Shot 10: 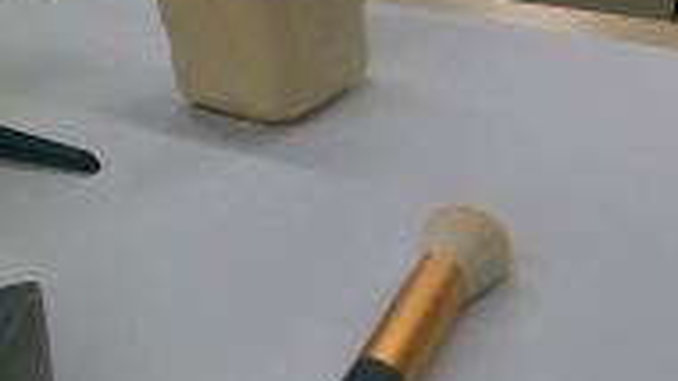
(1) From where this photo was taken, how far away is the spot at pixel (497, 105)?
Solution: ~37.6 centimetres
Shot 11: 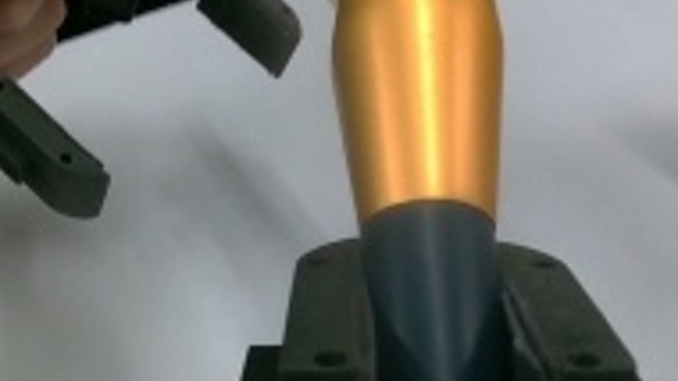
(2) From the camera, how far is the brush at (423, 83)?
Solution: ~8.7 centimetres
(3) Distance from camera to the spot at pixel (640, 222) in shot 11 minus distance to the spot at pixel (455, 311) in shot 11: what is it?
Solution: ~17.5 centimetres
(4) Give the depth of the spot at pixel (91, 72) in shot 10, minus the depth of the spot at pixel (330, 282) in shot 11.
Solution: 37.6 centimetres
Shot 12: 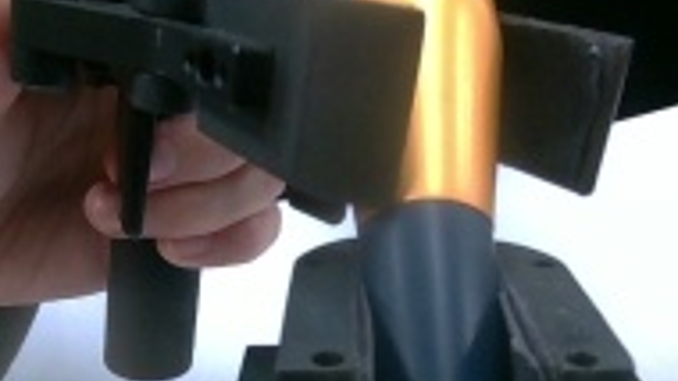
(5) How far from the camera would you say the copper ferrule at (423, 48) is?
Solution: ~9.2 centimetres
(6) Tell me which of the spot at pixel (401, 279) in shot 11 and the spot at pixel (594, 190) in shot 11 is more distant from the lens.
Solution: the spot at pixel (594, 190) in shot 11
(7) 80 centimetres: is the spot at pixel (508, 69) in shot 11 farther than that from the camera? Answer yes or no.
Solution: no
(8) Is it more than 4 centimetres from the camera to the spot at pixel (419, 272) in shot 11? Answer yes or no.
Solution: yes
